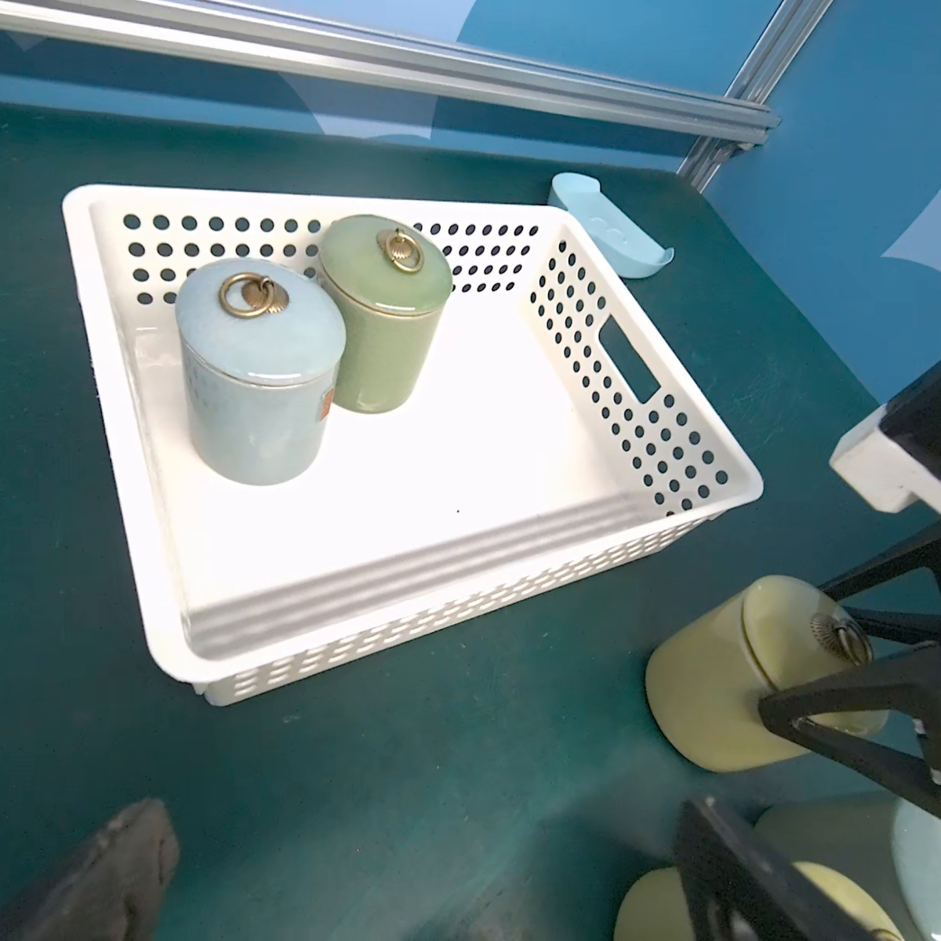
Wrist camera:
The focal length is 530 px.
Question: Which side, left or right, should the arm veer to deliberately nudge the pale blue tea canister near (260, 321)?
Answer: left

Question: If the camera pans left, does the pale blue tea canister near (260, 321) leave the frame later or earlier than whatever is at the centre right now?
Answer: later

